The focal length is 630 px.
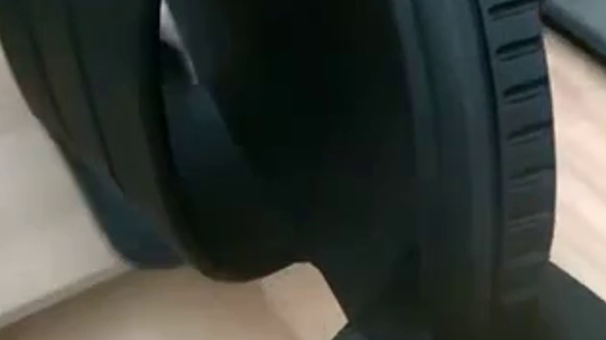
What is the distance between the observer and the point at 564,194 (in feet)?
1.557

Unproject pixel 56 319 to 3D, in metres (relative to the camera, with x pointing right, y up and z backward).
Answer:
(-0.146, -0.091, -0.411)

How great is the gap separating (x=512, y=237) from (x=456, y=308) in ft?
0.039

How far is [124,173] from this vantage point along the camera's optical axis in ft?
0.419

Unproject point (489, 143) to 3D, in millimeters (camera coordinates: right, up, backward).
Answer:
(23, 3, -76)

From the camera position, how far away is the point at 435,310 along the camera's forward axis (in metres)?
0.081

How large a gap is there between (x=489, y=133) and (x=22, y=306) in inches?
13.63

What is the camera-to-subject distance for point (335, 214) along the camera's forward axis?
137mm

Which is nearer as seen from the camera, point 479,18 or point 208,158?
point 479,18

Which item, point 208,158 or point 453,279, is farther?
point 208,158

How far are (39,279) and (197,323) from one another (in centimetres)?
9.3

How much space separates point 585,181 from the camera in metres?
0.484

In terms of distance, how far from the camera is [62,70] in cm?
12.6

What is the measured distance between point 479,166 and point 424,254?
1.4cm

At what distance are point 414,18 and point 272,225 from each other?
3.55 inches

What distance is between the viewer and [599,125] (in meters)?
0.522

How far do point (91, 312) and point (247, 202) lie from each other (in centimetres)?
29.2

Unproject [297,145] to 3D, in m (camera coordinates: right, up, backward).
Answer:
(-0.001, 0.006, -0.143)

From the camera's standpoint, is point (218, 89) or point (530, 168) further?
point (218, 89)

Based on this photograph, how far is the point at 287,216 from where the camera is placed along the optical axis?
15.5 centimetres

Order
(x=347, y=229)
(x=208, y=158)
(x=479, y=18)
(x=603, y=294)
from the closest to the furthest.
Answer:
(x=479, y=18)
(x=347, y=229)
(x=208, y=158)
(x=603, y=294)

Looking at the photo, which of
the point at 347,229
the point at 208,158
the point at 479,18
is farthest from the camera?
the point at 208,158

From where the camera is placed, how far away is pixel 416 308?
79 mm
